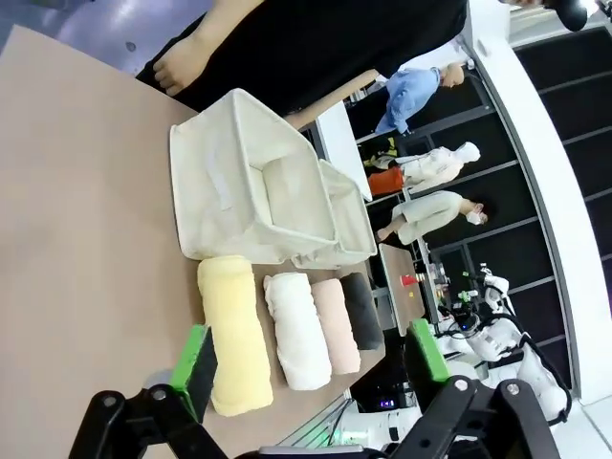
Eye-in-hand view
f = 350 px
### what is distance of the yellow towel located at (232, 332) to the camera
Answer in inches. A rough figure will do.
17

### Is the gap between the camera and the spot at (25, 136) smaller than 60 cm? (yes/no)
Yes.

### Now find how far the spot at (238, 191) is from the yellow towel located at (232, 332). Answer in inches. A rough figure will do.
7

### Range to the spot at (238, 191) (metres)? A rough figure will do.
0.44

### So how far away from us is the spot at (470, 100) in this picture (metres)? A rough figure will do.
4.30

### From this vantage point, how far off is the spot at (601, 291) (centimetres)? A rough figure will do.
302

